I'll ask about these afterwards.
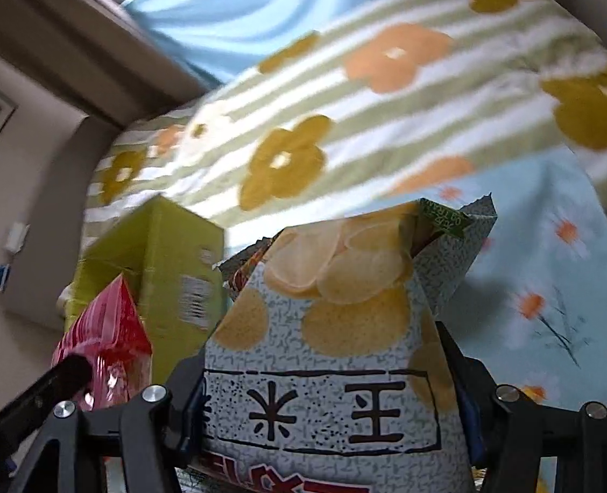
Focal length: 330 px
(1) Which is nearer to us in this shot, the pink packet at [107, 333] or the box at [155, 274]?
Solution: The pink packet.
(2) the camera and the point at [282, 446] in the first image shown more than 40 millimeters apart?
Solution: Yes.
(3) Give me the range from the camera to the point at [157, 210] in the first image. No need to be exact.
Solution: 359 millimeters.
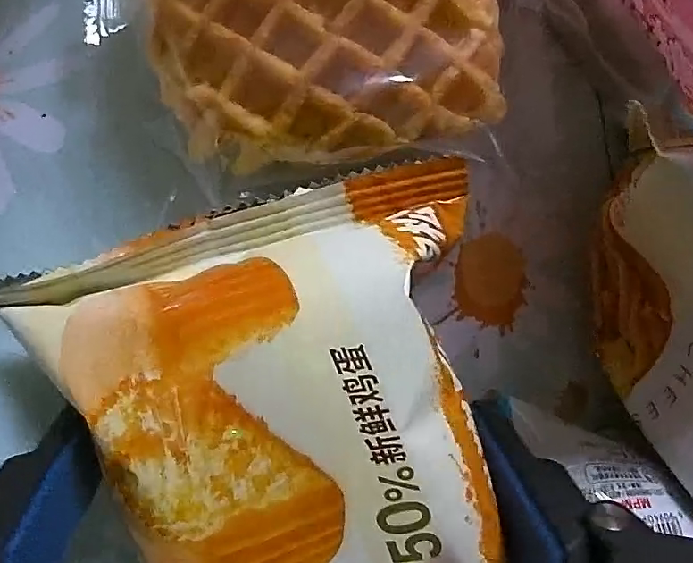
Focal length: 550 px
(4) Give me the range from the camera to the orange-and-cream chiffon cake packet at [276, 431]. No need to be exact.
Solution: 86 millimeters.
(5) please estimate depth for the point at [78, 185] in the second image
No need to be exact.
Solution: 109 millimeters.
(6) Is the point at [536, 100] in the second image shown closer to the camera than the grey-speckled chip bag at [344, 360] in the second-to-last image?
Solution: No.
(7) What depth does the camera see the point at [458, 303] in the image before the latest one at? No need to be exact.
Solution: 256 millimeters.
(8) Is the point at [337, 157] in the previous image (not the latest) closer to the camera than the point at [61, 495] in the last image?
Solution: No.
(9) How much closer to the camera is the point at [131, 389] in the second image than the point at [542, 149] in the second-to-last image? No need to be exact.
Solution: 287 millimeters.
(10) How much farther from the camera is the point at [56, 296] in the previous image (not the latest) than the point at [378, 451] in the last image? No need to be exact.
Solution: 1020 millimeters.
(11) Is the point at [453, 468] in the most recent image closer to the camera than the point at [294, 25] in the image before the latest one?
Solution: Yes.
